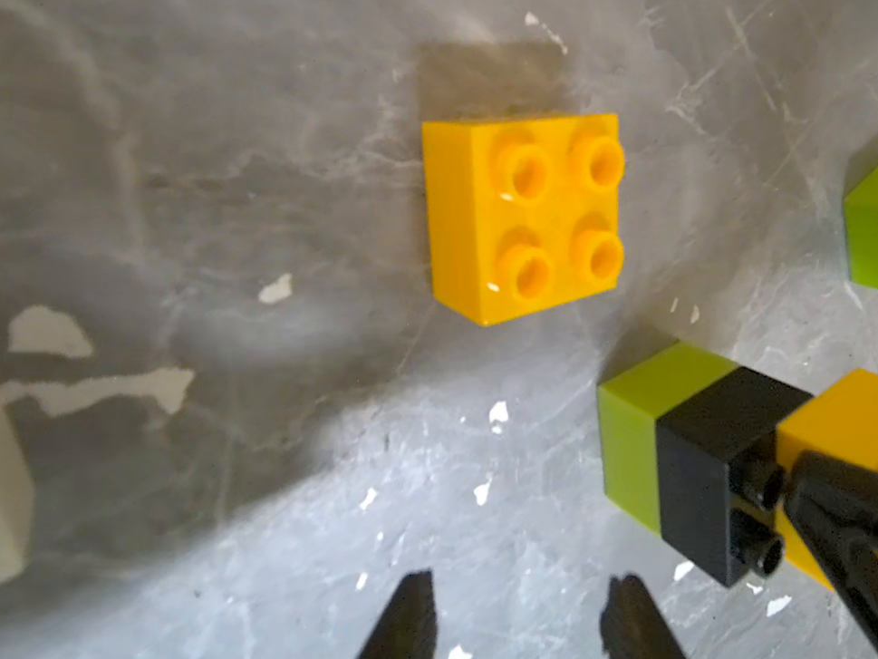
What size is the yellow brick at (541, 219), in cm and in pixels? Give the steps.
True size ≈ 3.5 cm
Edge pixels: (429, 225), (617, 216)
Apparent size = √((617 − 429)² + (225 − 216)²) = 188 px
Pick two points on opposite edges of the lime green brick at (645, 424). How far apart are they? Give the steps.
True size ≈ 4.1 cm
Edge pixels: (611, 499), (683, 343)
Apparent size = √((683 − 611)² + (499 − 343)²) = 172 px
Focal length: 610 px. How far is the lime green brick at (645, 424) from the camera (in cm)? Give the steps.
Distance from the camera = focal length × true size / apparent size = 610 × 4.1 / 172 = 14.5 cm
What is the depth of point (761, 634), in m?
0.226
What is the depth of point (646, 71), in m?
0.138
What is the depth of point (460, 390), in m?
0.125
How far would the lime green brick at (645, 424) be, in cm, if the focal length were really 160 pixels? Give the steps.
Distance from the camera = focal length × true size / apparent size = 160 × 4.1 / 172 = 3.8 cm
